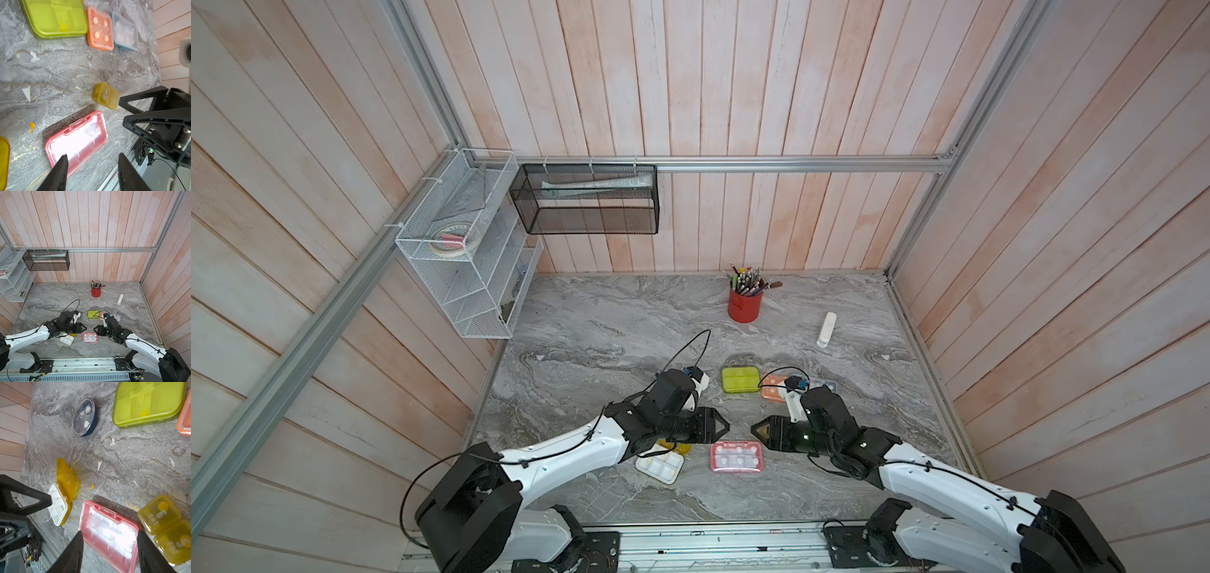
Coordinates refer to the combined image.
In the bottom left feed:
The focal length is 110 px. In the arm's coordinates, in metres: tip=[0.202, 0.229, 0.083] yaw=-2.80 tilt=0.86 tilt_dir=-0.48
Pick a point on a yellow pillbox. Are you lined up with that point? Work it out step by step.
Yellow pillbox: at (65, 479)
Going straight down, the gripper lands at: (143, 520)
Gap right in the picture: about -0.188 m
Gap up in the picture: about 0.063 m
Picture right, in the arm's axes = (cos(yaw), sin(yaw)) = (cos(-2.80), sin(-2.80)) = (-0.942, -0.335)
Picture up, in the arm's axes = (-sin(yaw), cos(yaw)) = (0.335, -0.942)
Move = gap right * picture right + gap up * picture up = -0.188 * (-0.942, -0.335) + 0.063 * (0.335, -0.942) = (0.198, 0.004) m
Goal = tip + move = (0.202, 0.229) + (0.198, 0.004) = (0.400, 0.233) m
Distance to move = sqrt(0.198^2 + 0.004^2) = 0.198 m
Lined up (within 0.02 m)? 0.198 >= 0.02, so no
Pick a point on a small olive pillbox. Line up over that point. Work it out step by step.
Small olive pillbox: at (171, 530)
Going straight down, the gripper lands at: (143, 520)
Gap right in the picture: about 0.040 m
Gap up in the picture: about 0.001 m
Picture right, in the arm's axes = (cos(yaw), sin(yaw)) = (cos(-2.80), sin(-2.80)) = (-0.942, -0.335)
Picture up, in the arm's axes = (-sin(yaw), cos(yaw)) = (0.335, -0.942)
Move = gap right * picture right + gap up * picture up = 0.040 * (-0.942, -0.335) + 0.001 * (0.335, -0.942) = (-0.037, -0.014) m
Goal = tip + move = (0.202, 0.229) + (-0.037, -0.014) = (0.165, 0.215) m
Distance to move = sqrt((-0.037)^2 + (-0.014)^2) = 0.040 m
Lined up to begin with (within 0.02 m)? 0.040 >= 0.02, so no
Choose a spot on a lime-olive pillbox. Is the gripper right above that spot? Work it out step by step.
Lime-olive pillbox: at (146, 403)
Going straight down, the gripper lands at: (143, 520)
Gap right in the picture: about 0.019 m
Gap up in the picture: about 0.145 m
Picture right, in the arm's axes = (cos(yaw), sin(yaw)) = (cos(-2.80), sin(-2.80)) = (-0.942, -0.335)
Picture up, in the arm's axes = (-sin(yaw), cos(yaw)) = (0.335, -0.942)
Move = gap right * picture right + gap up * picture up = 0.019 * (-0.942, -0.335) + 0.145 * (0.335, -0.942) = (0.031, -0.143) m
Goal = tip + move = (0.202, 0.229) + (0.031, -0.143) = (0.233, 0.086) m
Distance to move = sqrt(0.031^2 + (-0.143)^2) = 0.146 m
Lined up (within 0.02 m)? 0.146 >= 0.02, so no
